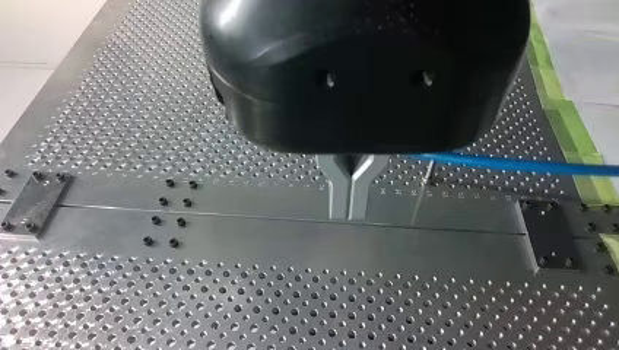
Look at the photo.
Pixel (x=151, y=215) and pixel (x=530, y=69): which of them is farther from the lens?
pixel (x=530, y=69)
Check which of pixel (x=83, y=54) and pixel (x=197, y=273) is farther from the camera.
pixel (x=83, y=54)
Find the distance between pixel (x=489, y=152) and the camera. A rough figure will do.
62 centimetres
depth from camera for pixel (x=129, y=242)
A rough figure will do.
52 centimetres
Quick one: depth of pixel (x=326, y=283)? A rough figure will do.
49 centimetres
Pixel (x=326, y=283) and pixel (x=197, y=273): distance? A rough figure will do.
14 centimetres
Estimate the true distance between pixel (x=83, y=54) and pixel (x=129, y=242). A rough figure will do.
42 centimetres
